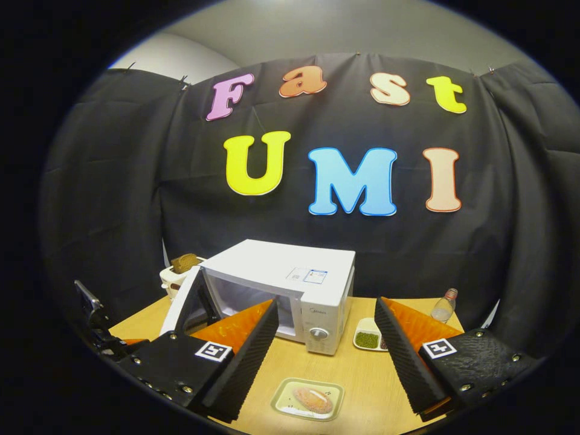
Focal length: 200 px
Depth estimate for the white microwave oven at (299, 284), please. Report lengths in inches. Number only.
15.5
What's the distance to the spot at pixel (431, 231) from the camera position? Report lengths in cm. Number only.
57.1
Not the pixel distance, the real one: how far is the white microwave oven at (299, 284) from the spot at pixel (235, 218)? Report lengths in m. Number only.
0.567
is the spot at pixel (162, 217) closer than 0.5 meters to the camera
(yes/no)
No
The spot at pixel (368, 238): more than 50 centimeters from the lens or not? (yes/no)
Yes
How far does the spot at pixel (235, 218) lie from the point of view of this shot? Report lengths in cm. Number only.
86.7
